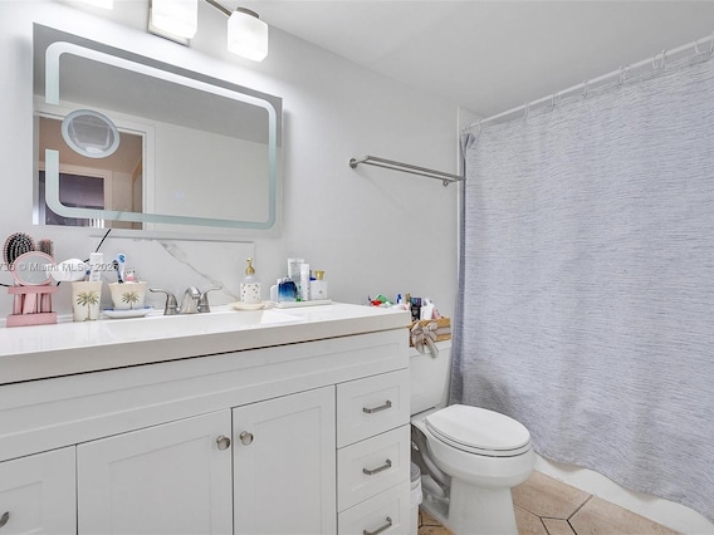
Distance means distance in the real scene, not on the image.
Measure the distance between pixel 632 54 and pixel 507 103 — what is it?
2.26ft

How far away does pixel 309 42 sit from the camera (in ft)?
5.74

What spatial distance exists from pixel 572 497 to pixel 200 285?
6.52ft

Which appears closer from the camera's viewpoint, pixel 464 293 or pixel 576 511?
pixel 576 511

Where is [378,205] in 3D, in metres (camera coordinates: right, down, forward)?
(0.12, -0.33, 2.02)

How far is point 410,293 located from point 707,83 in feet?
5.08

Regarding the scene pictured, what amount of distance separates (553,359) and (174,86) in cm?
211

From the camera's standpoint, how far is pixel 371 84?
6.53 feet

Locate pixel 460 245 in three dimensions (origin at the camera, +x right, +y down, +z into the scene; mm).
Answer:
(668, -142, 2431)

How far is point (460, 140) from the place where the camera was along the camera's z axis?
2.44 meters

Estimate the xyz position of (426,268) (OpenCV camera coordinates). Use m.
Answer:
(0.42, 0.00, 2.25)

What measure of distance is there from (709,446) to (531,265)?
3.34 feet

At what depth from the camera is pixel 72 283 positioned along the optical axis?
1.15 metres

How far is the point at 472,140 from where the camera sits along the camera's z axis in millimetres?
2385

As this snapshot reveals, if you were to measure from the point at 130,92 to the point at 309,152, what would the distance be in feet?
2.37

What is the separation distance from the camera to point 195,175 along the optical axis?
1.44m

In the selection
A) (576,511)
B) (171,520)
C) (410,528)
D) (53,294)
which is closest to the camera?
(171,520)

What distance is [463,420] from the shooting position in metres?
1.68

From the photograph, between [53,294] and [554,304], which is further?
[554,304]

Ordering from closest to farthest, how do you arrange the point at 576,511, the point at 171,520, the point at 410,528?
the point at 171,520 → the point at 410,528 → the point at 576,511

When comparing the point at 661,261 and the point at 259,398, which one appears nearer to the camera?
the point at 259,398

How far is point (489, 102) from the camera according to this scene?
7.83ft

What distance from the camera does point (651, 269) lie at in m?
1.63
